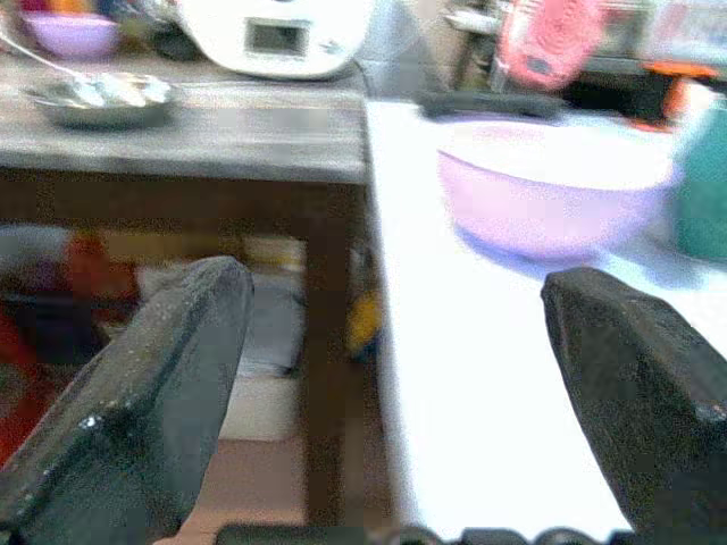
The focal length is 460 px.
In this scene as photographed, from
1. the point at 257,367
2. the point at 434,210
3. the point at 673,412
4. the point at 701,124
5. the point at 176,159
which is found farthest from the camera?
the point at 257,367

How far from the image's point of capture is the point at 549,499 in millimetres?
146

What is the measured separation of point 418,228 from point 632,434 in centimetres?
26.1

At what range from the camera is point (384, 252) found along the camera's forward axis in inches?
11.55

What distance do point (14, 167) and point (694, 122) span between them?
1.826 feet

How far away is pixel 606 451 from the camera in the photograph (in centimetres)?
7.8

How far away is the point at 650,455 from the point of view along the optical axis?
0.220ft

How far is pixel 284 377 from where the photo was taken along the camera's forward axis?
0.89m

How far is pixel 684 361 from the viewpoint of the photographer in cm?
6.3

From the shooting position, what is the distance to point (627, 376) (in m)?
0.07

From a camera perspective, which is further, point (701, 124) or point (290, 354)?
point (290, 354)

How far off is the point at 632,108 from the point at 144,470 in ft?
2.64

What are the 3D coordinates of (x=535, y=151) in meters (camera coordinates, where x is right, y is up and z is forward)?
(0.131, 0.087, 0.349)

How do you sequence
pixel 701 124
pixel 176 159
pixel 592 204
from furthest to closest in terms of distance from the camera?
pixel 176 159, pixel 701 124, pixel 592 204

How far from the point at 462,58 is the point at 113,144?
71.0 cm

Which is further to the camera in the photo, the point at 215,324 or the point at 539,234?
the point at 539,234

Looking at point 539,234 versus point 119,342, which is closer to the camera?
point 119,342

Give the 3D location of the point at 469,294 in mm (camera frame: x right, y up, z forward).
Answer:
(59, -16, 253)

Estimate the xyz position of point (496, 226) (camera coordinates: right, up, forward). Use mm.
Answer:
(78, 23, 268)

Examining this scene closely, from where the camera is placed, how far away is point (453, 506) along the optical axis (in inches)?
5.61

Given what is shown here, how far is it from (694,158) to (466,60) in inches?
27.33

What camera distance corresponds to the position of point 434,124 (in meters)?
0.61

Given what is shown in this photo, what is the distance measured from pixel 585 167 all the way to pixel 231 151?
0.32 metres
